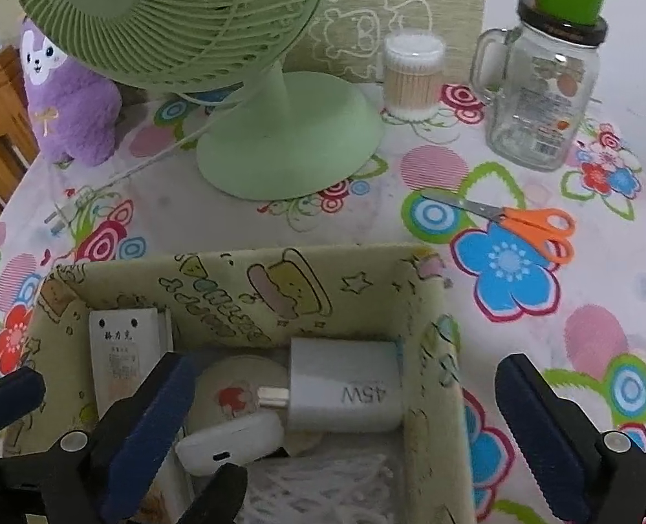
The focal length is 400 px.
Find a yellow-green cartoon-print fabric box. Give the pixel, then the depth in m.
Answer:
(283, 285), 0.178 m

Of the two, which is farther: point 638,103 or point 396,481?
point 638,103

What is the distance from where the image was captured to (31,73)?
30.4 centimetres

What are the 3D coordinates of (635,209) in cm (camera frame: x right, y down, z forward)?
(28.0, -4.6, 27.5)

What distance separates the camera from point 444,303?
0.149 metres

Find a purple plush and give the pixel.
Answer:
(70, 110)

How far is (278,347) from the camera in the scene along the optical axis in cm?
22.4

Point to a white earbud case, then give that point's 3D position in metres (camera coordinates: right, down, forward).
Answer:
(231, 443), at (-0.041, 0.080, 0.161)

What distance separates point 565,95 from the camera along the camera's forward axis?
0.238 m

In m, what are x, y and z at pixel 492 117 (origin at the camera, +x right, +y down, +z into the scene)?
(0.148, -0.126, 0.310)

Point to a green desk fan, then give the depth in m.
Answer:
(283, 143), 0.329 m

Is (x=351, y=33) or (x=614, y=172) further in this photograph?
(x=351, y=33)

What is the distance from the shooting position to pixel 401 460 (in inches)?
7.18

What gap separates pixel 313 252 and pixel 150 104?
39.1cm

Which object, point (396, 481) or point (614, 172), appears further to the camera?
point (614, 172)

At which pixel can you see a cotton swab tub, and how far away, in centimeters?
[412, 78], 31.9 centimeters

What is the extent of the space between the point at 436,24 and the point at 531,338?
1.045ft

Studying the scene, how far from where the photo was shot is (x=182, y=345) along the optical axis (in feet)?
0.741

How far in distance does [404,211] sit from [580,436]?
0.244 meters

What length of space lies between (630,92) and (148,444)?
577 millimetres

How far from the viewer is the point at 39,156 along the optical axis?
16.59 inches

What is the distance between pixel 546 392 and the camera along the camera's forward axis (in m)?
0.086
